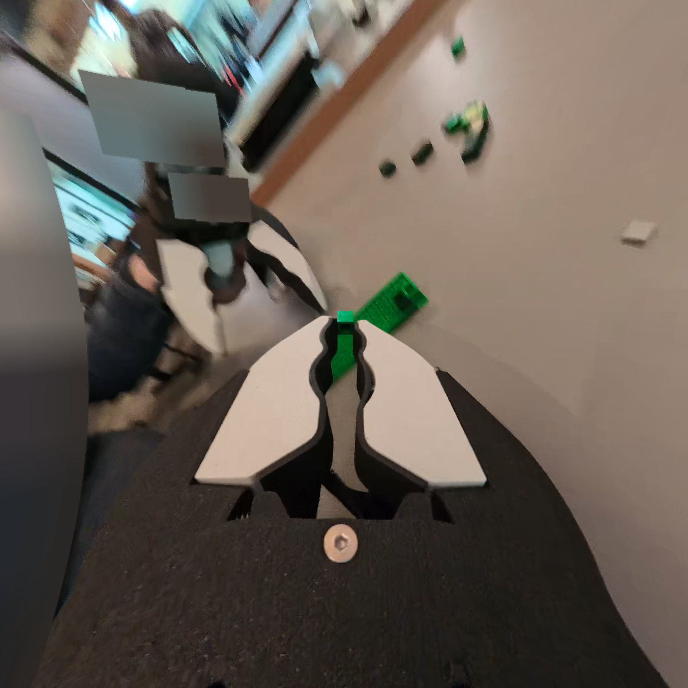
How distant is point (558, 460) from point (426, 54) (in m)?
0.419

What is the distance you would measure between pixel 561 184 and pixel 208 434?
20.3cm

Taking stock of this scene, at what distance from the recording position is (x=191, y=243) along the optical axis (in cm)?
21.9

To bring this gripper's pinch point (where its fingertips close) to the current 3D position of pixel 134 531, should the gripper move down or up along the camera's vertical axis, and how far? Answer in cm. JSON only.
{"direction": "down", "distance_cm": 4.5}

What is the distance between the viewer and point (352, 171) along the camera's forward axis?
0.324 meters

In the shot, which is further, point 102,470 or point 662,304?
point 102,470

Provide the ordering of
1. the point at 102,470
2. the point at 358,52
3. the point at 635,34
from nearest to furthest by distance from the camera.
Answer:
the point at 635,34 → the point at 102,470 → the point at 358,52

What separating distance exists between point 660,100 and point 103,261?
5.117m

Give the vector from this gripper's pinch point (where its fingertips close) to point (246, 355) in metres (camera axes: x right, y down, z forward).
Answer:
(-0.106, 0.022, 0.171)

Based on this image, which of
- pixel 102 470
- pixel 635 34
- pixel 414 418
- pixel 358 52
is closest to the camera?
pixel 414 418

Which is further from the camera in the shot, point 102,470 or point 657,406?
point 102,470

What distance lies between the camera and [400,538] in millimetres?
50

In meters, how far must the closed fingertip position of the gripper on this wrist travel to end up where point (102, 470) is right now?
0.282

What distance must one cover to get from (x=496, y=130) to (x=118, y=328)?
1.260ft

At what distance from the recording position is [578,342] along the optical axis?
0.121 meters

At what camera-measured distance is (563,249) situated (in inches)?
5.53

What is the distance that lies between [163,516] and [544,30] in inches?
13.91

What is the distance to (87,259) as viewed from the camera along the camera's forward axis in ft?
12.616

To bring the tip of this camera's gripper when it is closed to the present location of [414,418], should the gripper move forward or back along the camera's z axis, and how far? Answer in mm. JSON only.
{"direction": "back", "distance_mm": 65}

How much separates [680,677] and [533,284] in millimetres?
135

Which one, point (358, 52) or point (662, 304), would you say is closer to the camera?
point (662, 304)

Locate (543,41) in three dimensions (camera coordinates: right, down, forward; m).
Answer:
(0.143, -0.217, 0.207)

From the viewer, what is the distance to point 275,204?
1.509 ft

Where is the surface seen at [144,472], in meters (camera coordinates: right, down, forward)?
(-0.044, 0.028, 0.064)

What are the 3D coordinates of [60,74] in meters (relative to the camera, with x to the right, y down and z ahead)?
(-0.559, -0.531, 0.569)

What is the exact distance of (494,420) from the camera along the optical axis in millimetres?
78

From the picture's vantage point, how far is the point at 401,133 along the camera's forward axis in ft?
0.942
